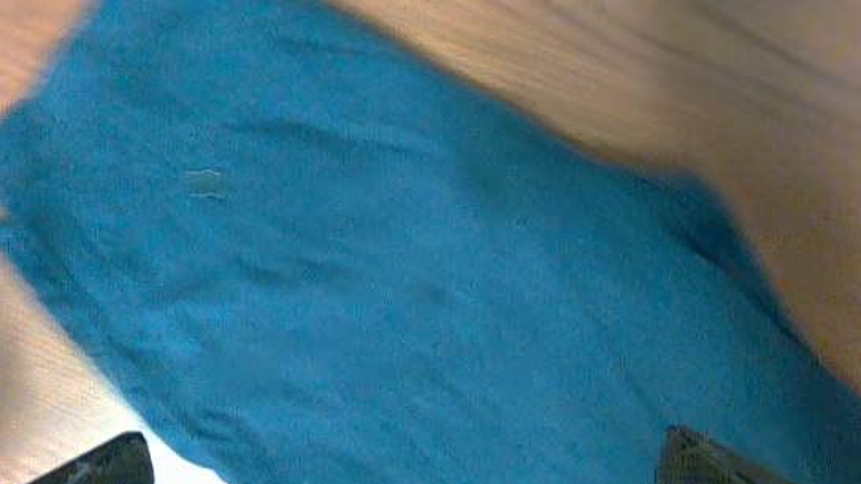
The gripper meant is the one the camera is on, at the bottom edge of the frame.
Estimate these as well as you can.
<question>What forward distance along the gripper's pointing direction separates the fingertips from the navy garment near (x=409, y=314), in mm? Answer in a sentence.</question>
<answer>The navy garment lies ahead of the gripper tips, along the gripper axis, by 184 mm.</answer>
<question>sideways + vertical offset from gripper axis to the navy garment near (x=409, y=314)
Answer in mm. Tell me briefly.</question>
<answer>Go 4 mm to the right and 65 mm down.</answer>
